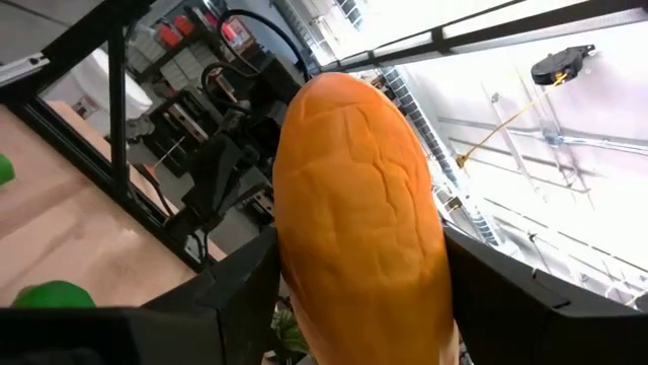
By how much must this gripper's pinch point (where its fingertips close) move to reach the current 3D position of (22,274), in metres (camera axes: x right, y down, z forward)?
(-0.357, 0.085, 0.261)

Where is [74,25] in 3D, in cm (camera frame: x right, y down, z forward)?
(-41.3, -26.0, 53.1)

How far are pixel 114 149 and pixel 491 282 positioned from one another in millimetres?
684

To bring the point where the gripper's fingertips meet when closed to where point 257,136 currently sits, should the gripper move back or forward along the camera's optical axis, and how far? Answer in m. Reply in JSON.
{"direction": "forward", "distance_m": 0.256}

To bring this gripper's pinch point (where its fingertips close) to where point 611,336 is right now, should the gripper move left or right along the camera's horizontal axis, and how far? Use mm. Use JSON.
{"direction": "right", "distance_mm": 30}

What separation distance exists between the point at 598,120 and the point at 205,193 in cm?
302.2

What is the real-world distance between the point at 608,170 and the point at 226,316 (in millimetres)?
3460

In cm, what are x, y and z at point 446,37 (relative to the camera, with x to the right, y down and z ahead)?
(73.3, -89.5, 197.7)

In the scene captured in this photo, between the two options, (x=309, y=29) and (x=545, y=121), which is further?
(x=309, y=29)

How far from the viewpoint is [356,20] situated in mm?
4051

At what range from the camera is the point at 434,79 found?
3837 mm

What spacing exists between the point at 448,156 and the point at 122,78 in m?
4.375

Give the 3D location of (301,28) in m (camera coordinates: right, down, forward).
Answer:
(-0.344, -2.184, 4.585)

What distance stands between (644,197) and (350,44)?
11.517 feet

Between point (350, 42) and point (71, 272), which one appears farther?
point (350, 42)

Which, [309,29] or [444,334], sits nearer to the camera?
[444,334]

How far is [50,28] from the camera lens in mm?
3059

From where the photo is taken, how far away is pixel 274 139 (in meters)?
0.360

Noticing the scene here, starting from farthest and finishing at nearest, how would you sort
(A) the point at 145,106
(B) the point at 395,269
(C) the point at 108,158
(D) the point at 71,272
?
(A) the point at 145,106 > (C) the point at 108,158 > (D) the point at 71,272 > (B) the point at 395,269

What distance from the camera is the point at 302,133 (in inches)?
3.77

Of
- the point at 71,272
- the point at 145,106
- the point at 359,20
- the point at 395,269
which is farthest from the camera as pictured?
the point at 359,20

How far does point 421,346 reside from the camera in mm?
84

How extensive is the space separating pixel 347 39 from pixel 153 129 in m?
2.782

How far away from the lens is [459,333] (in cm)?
9.0

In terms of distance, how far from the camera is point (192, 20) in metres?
2.263

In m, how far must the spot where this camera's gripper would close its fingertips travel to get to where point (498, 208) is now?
4.960

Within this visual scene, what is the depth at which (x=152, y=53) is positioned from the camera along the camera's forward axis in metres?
2.273
